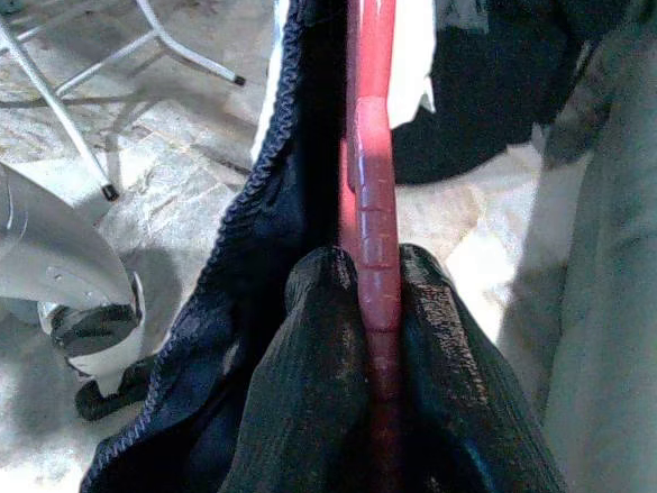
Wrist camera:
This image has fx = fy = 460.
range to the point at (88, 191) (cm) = 99.4
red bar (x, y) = (370, 160)
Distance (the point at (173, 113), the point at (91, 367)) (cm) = 78.9
